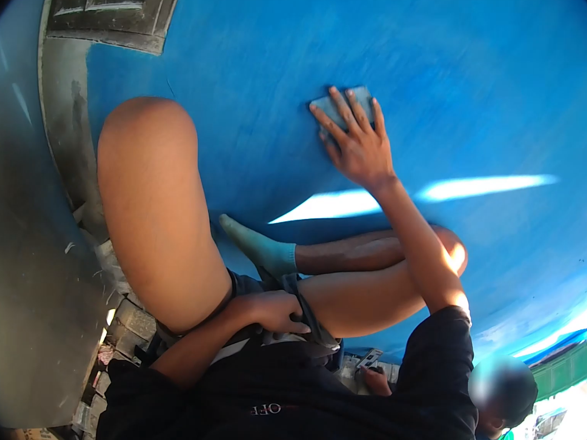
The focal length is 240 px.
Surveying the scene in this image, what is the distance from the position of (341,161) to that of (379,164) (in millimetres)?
63

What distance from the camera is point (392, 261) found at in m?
0.404

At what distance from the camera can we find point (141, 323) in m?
0.752

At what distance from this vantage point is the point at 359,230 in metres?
0.510

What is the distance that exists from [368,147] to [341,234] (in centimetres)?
23.6

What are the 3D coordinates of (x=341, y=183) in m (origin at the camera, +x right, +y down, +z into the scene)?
(0.092, -0.071, 0.448)

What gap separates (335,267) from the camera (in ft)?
1.604

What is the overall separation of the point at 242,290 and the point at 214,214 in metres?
0.259

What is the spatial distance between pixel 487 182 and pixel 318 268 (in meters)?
0.406

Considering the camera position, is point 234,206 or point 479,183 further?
point 234,206

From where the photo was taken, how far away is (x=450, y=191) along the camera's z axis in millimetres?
373

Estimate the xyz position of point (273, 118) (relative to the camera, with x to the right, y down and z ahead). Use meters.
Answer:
(-0.037, -0.181, 0.393)

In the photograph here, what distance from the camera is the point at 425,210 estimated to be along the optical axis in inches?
16.23

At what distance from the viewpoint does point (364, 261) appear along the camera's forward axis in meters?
0.450

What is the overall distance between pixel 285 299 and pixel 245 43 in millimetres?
433

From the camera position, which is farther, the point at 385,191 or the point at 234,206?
the point at 234,206

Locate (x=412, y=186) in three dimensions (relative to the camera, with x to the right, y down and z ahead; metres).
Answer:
(0.219, -0.063, 0.391)

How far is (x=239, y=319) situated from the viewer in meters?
0.327

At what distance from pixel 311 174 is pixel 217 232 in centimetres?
32.5

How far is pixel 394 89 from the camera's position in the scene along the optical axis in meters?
0.299
